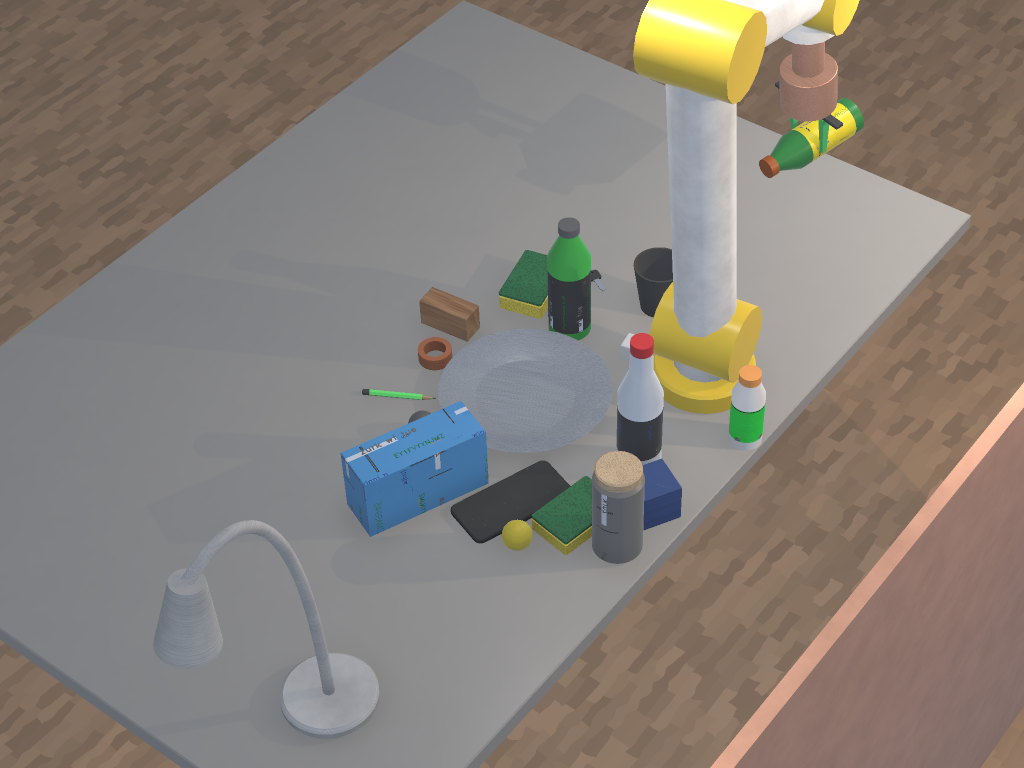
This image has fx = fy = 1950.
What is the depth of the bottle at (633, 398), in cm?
250.1
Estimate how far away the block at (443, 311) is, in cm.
279.0
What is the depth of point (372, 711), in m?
2.336
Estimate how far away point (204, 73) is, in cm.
467.5
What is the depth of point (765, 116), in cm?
449.8
